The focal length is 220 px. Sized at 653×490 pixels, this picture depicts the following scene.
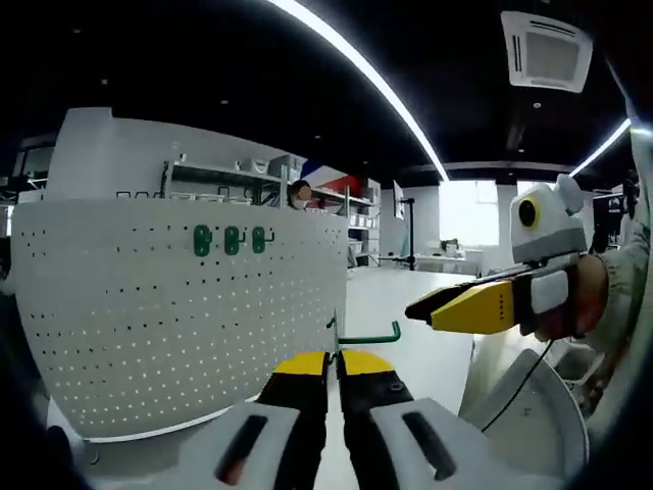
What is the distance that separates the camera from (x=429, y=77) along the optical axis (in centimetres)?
176.9

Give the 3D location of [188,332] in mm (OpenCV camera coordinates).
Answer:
(-206, 121, 249)

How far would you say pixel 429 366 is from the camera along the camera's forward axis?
0.447m

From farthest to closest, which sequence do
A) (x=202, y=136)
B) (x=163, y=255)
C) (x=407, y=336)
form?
1. (x=202, y=136)
2. (x=407, y=336)
3. (x=163, y=255)

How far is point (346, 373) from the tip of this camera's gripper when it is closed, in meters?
0.048

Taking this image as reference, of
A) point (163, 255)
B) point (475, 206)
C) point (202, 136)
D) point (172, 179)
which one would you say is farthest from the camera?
point (475, 206)

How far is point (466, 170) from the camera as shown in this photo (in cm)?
460.1

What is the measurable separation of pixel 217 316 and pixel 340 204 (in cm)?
420.5

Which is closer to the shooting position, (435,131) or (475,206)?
(435,131)

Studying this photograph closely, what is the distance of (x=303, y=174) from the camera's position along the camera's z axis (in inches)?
156.15

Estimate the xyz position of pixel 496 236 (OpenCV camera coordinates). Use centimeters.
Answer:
(431.1, -33.6, 437.5)

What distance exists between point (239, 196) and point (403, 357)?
305.7cm

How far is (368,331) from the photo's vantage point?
69.7 centimetres

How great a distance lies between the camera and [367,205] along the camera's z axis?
476.3 cm

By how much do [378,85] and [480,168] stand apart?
445.9 cm

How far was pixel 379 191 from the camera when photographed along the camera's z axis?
5350 millimetres

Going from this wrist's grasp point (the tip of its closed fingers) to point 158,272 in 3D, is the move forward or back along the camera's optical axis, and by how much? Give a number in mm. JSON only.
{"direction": "forward", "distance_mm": 93}

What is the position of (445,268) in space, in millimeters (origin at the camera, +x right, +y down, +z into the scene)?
(2064, 352, 3469)

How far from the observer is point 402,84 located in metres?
2.015

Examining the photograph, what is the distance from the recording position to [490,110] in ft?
6.828

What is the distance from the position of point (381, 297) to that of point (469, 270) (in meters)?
4.428

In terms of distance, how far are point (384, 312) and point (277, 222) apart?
2.213 feet

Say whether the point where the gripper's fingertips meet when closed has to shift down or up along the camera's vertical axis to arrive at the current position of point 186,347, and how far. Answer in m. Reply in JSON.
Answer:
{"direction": "down", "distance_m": 0.095}

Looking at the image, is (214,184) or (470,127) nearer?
(214,184)

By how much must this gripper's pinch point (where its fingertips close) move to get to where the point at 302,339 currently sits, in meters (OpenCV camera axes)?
(-0.058, 0.147, 0.320)

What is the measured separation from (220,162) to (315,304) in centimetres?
289.0

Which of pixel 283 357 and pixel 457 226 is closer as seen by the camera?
pixel 283 357
